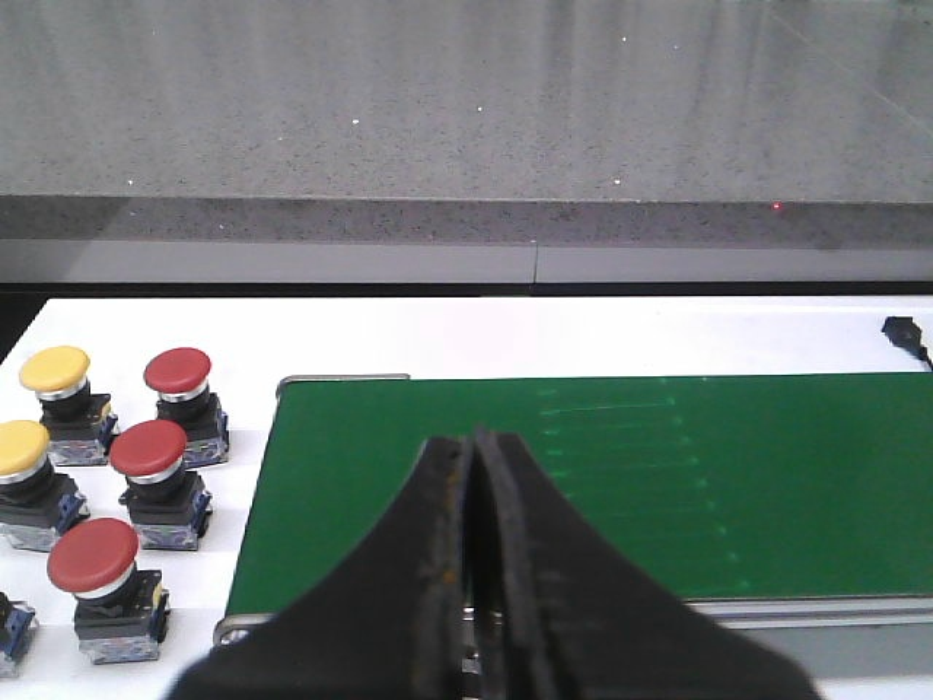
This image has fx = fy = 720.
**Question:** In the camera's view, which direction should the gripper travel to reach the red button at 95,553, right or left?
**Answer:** Left.

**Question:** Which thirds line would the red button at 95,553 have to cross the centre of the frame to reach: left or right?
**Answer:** Right.

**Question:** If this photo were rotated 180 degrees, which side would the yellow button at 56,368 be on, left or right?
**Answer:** Right.

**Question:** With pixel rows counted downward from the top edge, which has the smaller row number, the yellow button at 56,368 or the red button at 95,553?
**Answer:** The yellow button.

